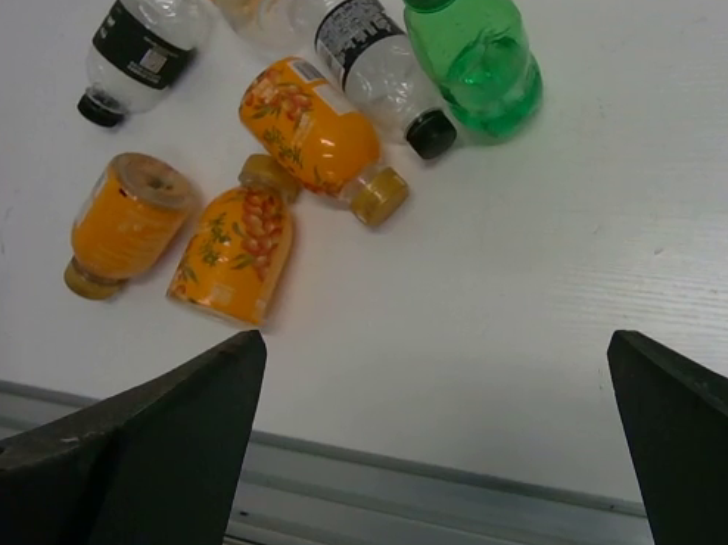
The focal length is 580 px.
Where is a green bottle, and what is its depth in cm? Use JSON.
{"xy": [472, 43], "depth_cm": 28.3}
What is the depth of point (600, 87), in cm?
37.2
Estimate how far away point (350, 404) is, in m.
0.396
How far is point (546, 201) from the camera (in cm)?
37.3
